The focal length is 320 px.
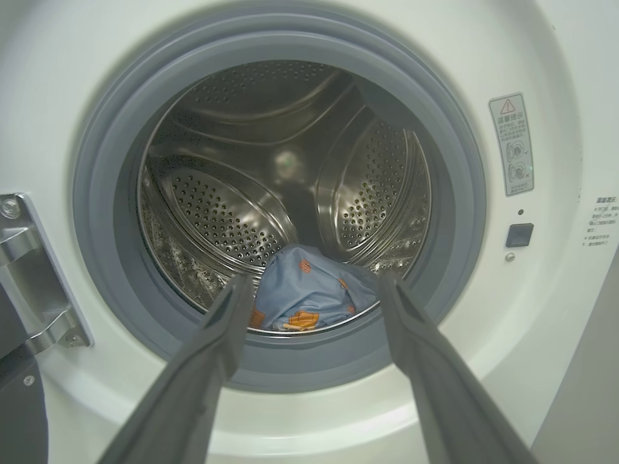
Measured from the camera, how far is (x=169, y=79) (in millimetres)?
196

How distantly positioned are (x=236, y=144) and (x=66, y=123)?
348 mm

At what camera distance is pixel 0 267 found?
216 mm

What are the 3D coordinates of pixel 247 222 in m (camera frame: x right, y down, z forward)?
(-0.120, -0.018, 0.627)

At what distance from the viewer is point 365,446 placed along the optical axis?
1.151 ft

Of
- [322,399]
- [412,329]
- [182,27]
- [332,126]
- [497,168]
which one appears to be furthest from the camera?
[332,126]

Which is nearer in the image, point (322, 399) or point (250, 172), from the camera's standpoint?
point (322, 399)

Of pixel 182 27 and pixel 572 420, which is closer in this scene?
pixel 182 27

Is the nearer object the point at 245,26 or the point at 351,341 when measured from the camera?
the point at 245,26

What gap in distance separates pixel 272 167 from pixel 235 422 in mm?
392

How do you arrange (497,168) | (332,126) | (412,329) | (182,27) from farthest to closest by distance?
(332,126) > (497,168) > (182,27) > (412,329)

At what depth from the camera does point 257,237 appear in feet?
2.100

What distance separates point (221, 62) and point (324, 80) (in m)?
0.332

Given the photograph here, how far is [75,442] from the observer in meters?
0.307

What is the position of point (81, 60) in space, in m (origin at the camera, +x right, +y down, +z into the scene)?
(-0.140, -0.105, 0.190)

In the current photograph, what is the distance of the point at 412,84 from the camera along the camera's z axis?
0.212 meters

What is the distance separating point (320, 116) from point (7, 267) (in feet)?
1.444

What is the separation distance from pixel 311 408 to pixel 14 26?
1.307ft

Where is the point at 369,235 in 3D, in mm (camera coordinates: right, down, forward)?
(127, 8, 671)

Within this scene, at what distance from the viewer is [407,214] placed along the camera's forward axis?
63.5cm

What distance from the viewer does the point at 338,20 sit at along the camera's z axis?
0.193m

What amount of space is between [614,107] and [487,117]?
9.4cm

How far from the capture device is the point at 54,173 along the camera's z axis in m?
0.220
